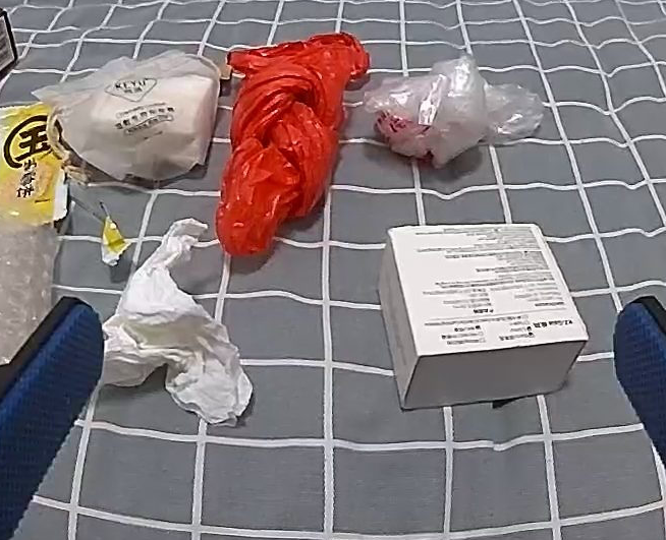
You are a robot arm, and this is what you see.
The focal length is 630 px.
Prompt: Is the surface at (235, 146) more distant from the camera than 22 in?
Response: Nope

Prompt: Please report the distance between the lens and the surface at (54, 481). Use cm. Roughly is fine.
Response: 23 cm

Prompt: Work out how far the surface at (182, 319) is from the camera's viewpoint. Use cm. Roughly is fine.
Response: 23 cm

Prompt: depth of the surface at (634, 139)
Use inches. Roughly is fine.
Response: 14 in

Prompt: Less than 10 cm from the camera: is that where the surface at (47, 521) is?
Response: Nope

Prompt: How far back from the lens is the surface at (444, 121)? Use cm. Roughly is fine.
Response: 31 cm

